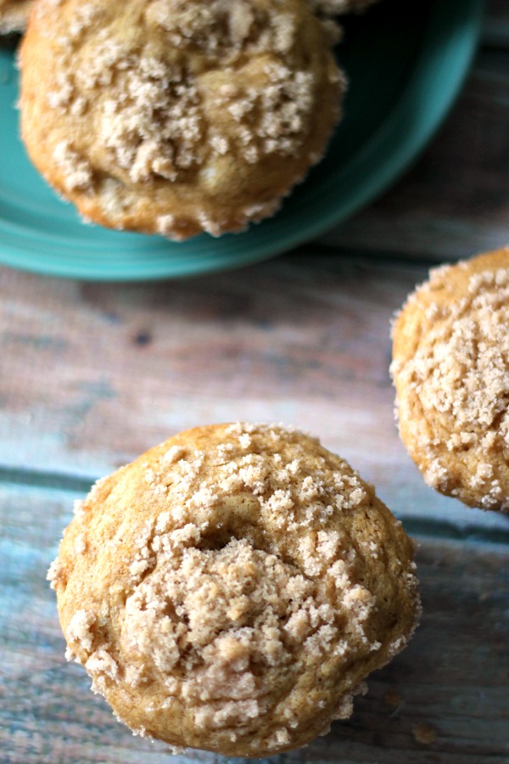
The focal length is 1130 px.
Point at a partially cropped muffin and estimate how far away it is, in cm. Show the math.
Location: (235, 589)
Edge pixels: (59, 604), (413, 574)
Apparent span = sqrt((413 - 59)^2 + (604 - 574)^2) = 355 px
Actual span ≈ 7.5 cm
Distance = focal length * actual span / apparent span = 1130 * 7.5 / 355 = 23.9 cm
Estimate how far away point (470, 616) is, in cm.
28.8
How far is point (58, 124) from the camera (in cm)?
27.4
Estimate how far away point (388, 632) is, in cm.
24.3
